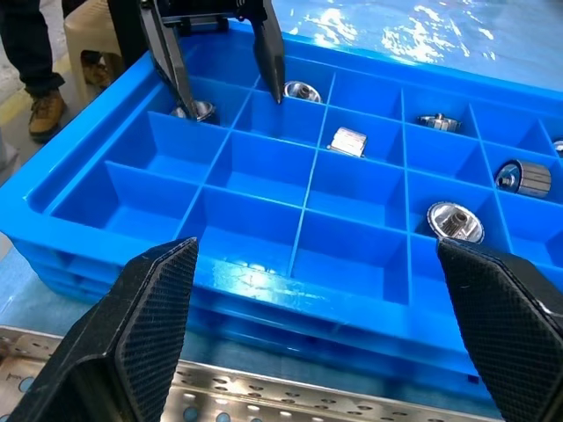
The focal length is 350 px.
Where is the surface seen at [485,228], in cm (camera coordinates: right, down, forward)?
(12.1, 0.9, 20.0)

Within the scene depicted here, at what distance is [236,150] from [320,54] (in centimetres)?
10.7

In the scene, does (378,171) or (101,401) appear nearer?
(101,401)

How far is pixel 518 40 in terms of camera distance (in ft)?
1.586

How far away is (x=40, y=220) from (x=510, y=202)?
24.0cm

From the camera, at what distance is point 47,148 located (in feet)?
0.517

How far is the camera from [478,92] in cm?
25.3

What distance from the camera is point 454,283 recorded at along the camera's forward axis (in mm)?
93

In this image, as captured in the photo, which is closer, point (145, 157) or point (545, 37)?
point (145, 157)

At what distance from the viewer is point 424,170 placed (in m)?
0.246

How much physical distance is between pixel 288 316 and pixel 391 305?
0.126ft

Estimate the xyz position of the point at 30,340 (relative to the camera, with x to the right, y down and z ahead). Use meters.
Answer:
(-0.094, 0.049, 0.130)

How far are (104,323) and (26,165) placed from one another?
125 millimetres

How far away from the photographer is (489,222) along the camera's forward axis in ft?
0.652

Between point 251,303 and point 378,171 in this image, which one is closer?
point 251,303

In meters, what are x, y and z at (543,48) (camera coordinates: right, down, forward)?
(0.364, -0.225, 0.471)

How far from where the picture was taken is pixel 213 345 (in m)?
0.167

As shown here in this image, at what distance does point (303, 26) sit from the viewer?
42.5cm

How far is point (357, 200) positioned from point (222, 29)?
156 millimetres

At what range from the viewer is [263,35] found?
0.219 metres

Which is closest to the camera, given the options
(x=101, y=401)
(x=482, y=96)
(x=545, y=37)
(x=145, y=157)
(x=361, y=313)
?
(x=101, y=401)

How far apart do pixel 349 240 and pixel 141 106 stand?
0.144 m

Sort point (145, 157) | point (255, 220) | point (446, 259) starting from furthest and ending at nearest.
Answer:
point (145, 157) > point (255, 220) > point (446, 259)
